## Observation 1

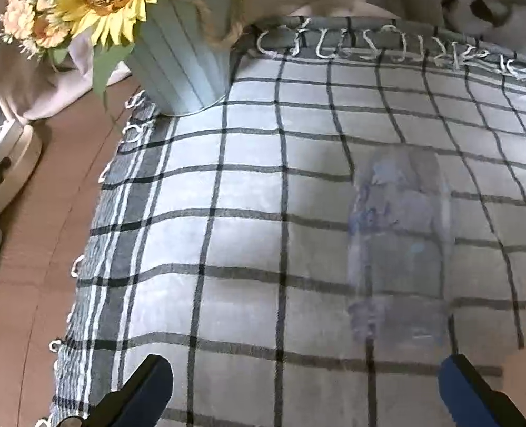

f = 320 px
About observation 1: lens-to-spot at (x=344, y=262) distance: 8.9 in.
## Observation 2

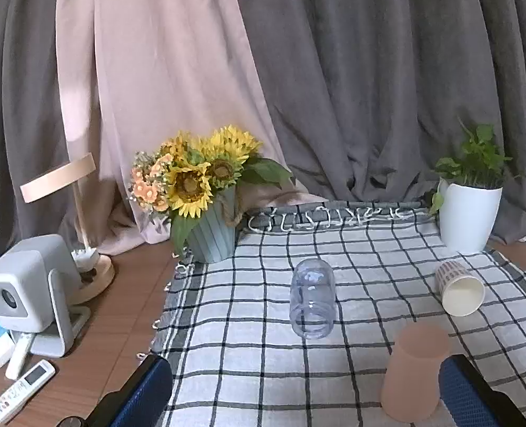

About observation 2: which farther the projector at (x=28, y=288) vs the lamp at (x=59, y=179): The lamp.
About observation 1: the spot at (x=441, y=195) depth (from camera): 6.7 in.
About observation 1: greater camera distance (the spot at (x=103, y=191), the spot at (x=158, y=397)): The spot at (x=103, y=191).
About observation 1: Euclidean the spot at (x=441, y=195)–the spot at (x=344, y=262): 3.4 in.
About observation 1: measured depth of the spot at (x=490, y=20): 12.3 in.
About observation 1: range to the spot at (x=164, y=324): 8.7 in.
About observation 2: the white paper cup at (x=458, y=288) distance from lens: 16.5 in.
